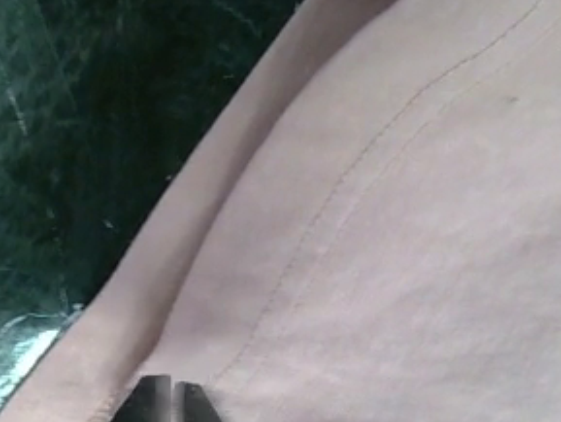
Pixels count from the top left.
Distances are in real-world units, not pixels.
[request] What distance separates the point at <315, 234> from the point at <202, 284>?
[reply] The straight-line distance between the point at <315, 234> and the point at <202, 284> is 27 mm.
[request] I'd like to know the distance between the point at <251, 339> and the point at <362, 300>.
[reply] Measured point to point, the point at <251, 339> and the point at <362, 300> are 27 mm apart.
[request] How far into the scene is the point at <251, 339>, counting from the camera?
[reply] The point at <251, 339> appears at a camera distance of 173 mm.
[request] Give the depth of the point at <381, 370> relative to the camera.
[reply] From where the picture was taken, the point at <381, 370> is about 183 mm away.
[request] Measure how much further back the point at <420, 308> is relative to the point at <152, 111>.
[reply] The camera's distance to the point at <420, 308> is greater than its distance to the point at <152, 111> by 25 mm.
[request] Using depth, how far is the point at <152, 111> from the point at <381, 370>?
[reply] Going straight from the point at <152, 111> to the point at <381, 370> covers 82 mm.
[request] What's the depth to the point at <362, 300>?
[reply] The point at <362, 300> is at a depth of 176 mm.
